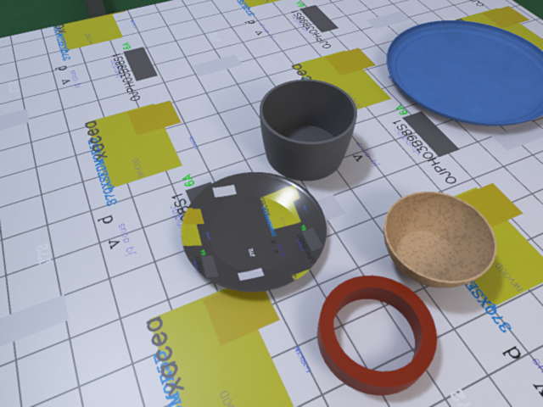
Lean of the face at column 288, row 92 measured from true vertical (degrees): 3
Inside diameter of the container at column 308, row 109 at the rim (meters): 0.102
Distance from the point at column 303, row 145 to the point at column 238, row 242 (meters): 0.122
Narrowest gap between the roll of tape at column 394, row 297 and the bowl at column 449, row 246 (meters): 0.010
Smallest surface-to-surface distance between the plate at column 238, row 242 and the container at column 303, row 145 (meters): 0.009
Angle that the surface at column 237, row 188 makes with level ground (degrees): 22
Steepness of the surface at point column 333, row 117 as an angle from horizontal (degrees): 83
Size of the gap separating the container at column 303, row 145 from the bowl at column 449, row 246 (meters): 0.086
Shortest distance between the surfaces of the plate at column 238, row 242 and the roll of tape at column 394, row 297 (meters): 0.032
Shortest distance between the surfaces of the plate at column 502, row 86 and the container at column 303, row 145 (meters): 0.115
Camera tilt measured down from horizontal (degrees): 52
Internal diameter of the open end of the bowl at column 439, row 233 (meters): 0.100
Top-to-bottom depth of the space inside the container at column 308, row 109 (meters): 0.064
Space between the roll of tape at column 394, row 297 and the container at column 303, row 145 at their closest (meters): 0.137
